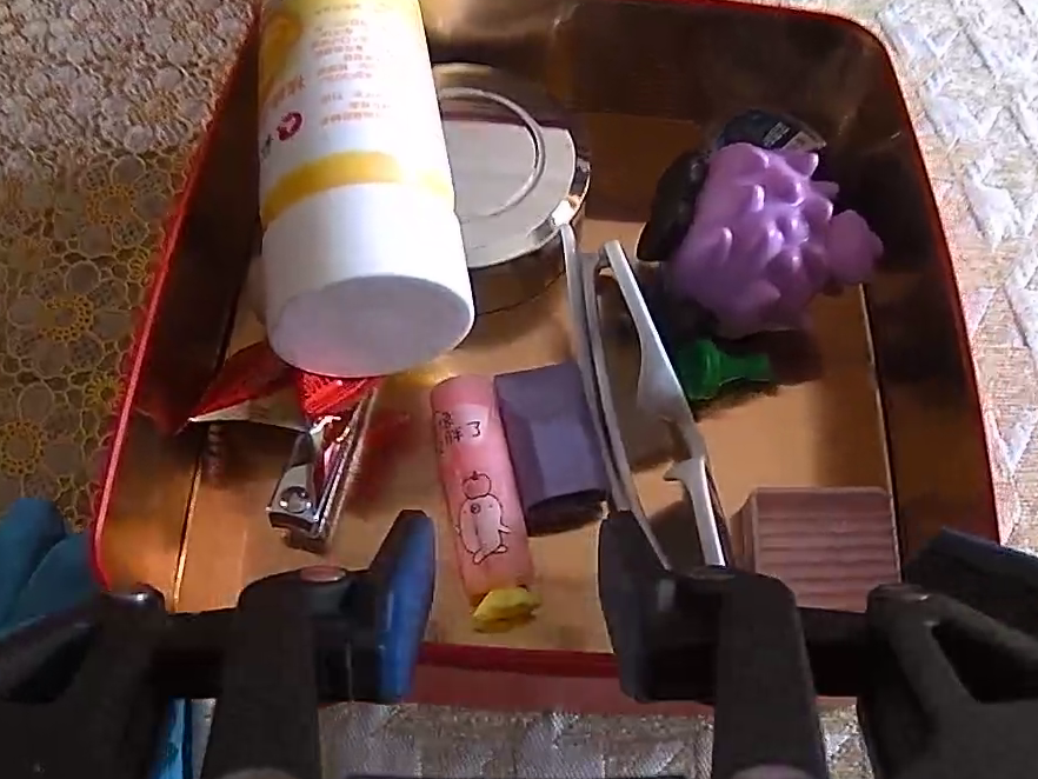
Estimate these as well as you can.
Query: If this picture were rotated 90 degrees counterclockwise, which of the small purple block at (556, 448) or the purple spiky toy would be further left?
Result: The purple spiky toy
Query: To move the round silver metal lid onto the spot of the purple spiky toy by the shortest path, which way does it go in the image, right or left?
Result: Right
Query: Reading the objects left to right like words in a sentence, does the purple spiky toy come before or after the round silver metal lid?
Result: After
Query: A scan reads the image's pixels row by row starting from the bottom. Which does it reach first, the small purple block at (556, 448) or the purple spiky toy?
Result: The small purple block
